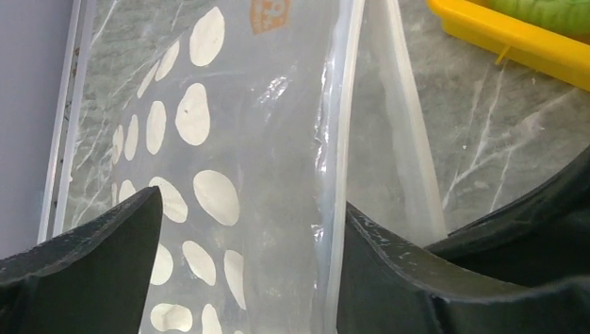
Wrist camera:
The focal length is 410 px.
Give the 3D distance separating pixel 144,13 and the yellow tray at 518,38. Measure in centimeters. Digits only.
31.8

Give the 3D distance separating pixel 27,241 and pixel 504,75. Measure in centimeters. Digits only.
46.3

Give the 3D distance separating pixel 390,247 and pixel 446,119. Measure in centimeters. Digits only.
24.3

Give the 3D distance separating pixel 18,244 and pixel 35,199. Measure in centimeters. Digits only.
4.8

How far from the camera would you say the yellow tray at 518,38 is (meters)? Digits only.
0.253

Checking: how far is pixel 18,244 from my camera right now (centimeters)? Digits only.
39.0

